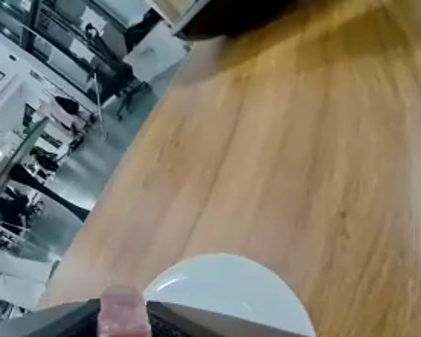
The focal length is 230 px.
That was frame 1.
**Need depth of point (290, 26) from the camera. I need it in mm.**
Approx. 354 mm

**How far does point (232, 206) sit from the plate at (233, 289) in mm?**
Approx. 77 mm

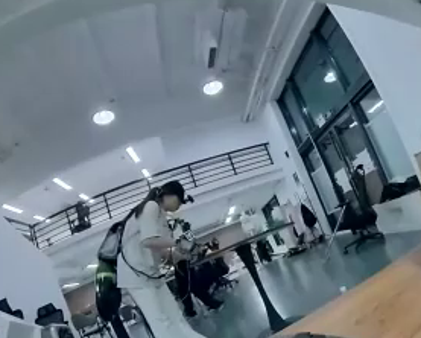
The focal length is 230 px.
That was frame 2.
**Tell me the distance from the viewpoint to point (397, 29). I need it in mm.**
Approx. 2335 mm

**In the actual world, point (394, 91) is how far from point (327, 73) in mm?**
Approx. 2100 mm

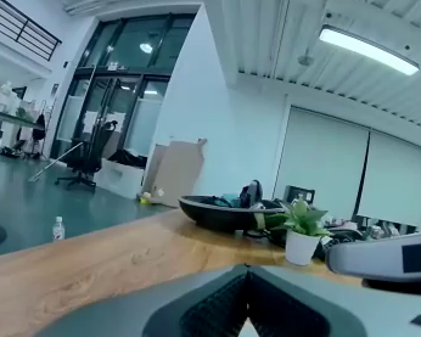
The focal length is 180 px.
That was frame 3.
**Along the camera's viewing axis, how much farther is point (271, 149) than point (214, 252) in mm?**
Approx. 2627 mm

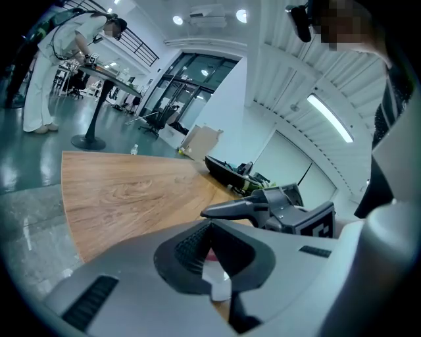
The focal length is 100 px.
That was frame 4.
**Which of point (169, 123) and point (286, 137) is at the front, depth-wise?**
Point (286, 137)

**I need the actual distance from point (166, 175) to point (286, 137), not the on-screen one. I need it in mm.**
Approx. 3598 mm

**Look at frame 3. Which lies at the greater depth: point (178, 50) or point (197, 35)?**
Point (178, 50)

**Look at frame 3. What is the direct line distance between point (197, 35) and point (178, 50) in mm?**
Approx. 758 mm

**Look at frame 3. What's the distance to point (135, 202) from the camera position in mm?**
Approx. 3028 mm

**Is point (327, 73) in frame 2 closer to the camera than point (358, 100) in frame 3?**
No

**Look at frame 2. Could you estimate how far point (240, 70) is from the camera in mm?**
Approx. 6364 mm

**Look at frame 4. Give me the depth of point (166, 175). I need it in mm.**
Approx. 335 mm

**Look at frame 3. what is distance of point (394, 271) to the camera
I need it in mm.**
Approx. 66 mm

